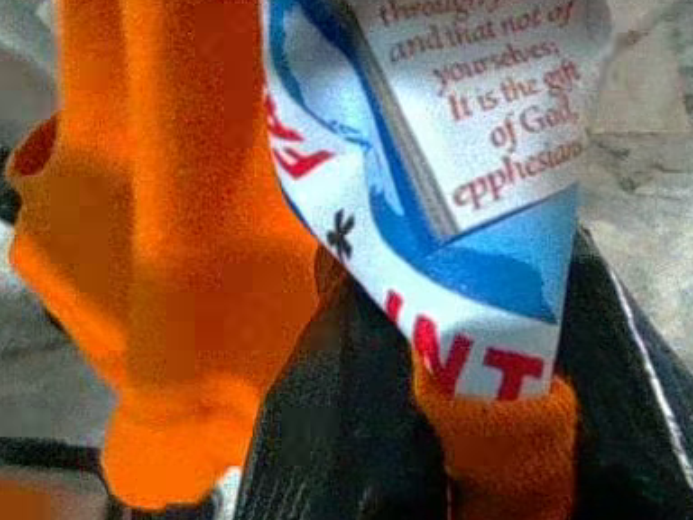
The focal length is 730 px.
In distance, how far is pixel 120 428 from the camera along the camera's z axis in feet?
0.457

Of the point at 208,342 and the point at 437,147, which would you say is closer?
the point at 437,147

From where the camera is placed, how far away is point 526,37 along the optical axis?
5.9 cm

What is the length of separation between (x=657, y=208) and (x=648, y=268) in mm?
82

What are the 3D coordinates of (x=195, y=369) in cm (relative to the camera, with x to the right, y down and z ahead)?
(-2.4, 1.7, 11.9)

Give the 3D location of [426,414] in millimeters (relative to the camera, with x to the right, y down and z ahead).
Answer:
(7, 13, 61)

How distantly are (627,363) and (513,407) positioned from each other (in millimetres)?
10

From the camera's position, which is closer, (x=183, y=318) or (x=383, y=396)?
(x=383, y=396)

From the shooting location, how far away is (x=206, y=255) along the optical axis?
0.347 feet

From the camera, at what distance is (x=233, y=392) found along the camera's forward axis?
12.2 centimetres

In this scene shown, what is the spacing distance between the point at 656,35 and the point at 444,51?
3.459 ft

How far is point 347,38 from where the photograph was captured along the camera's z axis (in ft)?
0.201

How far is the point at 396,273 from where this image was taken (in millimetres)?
62

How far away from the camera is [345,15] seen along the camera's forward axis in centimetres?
6.1

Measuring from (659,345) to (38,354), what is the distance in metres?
0.848

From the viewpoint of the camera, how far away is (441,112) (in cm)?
6.0

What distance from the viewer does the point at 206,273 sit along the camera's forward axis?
0.353ft

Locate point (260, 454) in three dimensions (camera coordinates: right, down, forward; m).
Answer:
(-0.007, 0.016, 0.063)

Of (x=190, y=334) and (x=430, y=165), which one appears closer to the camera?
(x=430, y=165)

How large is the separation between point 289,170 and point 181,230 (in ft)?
0.128
